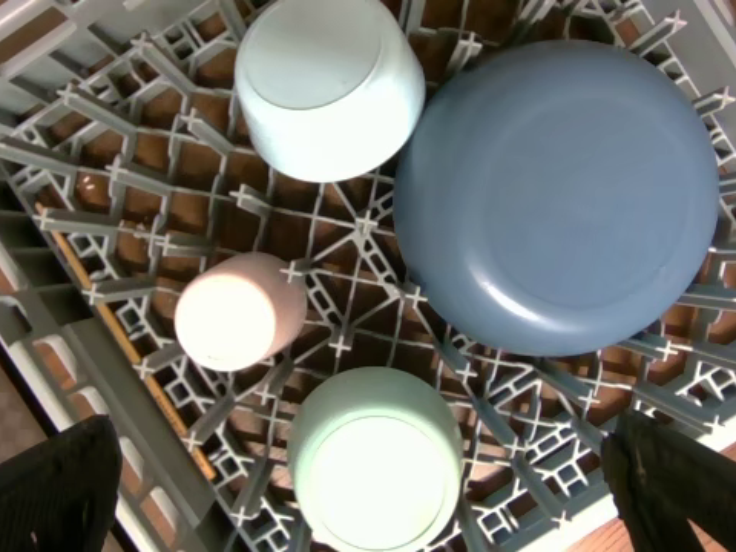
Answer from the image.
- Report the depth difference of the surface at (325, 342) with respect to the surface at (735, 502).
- 0.306 m
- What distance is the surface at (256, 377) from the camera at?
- 0.373 m
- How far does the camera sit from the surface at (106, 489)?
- 0.090 m
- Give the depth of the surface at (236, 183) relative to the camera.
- 0.369 m
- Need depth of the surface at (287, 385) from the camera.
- 0.379 m
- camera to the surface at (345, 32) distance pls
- 0.267 m
